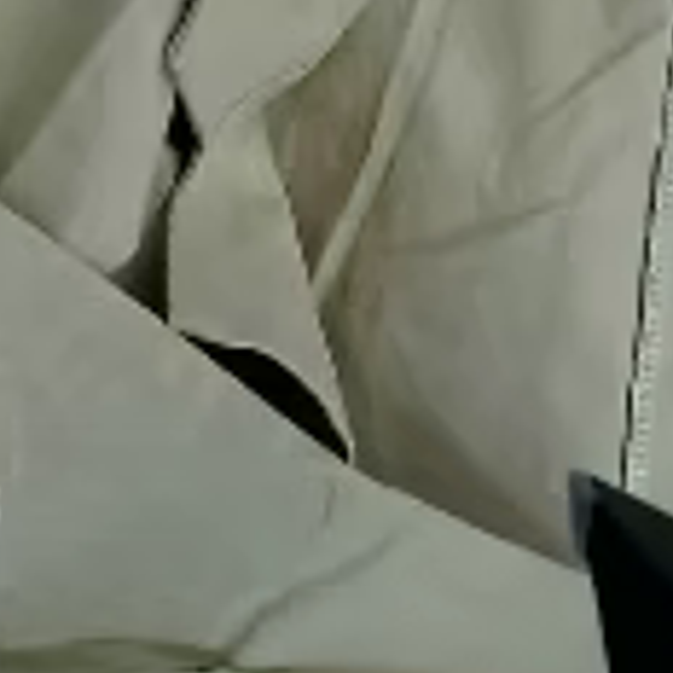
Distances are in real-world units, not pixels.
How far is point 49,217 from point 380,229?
3.85 inches

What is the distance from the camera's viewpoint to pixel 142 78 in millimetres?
271

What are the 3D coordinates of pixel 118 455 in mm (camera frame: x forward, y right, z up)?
(282, -44, -24)

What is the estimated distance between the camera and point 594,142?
34.0 cm

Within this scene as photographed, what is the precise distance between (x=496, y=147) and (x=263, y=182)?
6.2 cm

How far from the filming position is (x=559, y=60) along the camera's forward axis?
33.6 centimetres

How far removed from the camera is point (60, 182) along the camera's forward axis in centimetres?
26.5

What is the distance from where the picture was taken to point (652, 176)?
0.348 meters

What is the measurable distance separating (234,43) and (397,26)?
0.164ft

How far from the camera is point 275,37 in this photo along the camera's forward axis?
29.6cm

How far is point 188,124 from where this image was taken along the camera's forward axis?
29.1cm

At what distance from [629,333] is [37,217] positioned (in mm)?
160

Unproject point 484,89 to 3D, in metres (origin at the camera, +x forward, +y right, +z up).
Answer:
(0.332, 0.035, 0.058)

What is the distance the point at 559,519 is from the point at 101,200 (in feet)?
0.494

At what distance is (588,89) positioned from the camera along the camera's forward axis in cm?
33.8

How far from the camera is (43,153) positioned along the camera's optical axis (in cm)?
26.5

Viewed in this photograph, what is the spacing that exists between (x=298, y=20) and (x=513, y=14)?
59 millimetres

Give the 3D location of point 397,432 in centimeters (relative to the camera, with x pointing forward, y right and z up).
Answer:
(34.6, 1.5, -2.4)
